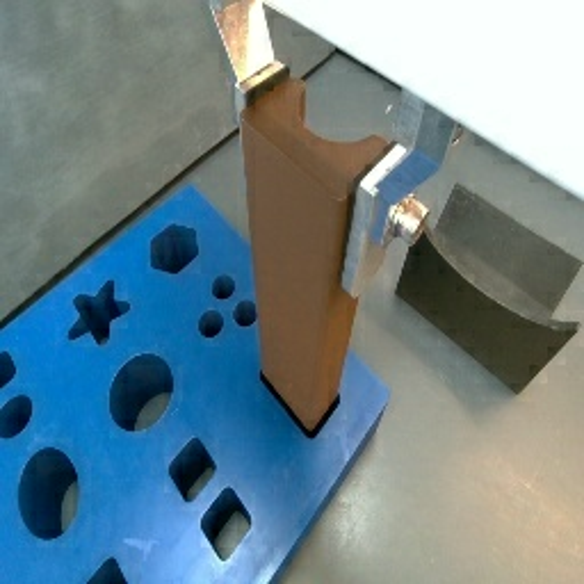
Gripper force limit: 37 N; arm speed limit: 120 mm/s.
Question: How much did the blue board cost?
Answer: Can't tell from the photo.

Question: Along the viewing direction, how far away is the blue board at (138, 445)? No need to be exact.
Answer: Approx. 22 cm.

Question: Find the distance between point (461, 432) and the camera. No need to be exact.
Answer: Approx. 28 cm.

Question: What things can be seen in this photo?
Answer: A blue board with holes, a brown block, a dark curved block, and metal gripper fingers.

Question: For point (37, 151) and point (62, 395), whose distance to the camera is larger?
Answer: Point (37, 151).

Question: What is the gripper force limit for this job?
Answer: 37 N

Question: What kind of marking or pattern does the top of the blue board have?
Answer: Cut-out holes of various shapes, including a star, rounds and squares.

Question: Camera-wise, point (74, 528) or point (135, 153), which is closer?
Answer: Point (74, 528).

